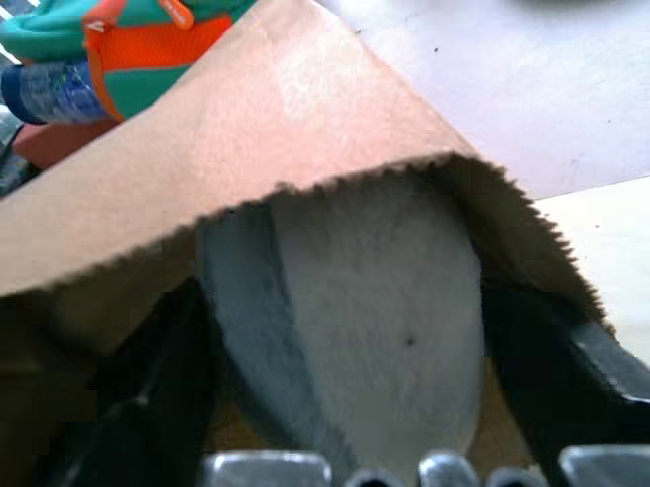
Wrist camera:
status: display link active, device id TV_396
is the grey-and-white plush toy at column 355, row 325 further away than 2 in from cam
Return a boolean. True
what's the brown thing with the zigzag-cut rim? it's a paper bag.
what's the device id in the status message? the device id is TV_396.
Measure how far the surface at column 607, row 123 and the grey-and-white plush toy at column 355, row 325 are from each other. 5.2 in.
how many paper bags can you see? there's one paper bag.
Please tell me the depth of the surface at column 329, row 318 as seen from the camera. 2.7 in.
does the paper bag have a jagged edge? yes, its edge is jagged.
